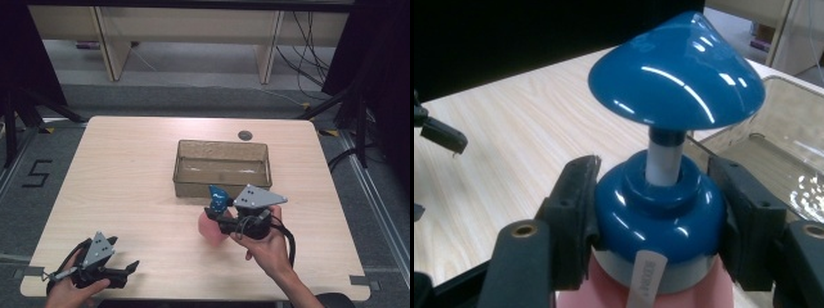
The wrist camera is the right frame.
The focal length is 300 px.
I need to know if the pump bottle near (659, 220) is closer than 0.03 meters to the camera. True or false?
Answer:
False
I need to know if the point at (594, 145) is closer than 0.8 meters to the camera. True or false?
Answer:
True
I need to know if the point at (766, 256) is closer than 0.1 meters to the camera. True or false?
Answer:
True
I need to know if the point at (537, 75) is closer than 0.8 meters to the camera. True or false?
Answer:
True
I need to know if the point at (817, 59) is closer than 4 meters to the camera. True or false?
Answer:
True
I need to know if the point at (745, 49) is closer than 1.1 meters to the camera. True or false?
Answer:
False
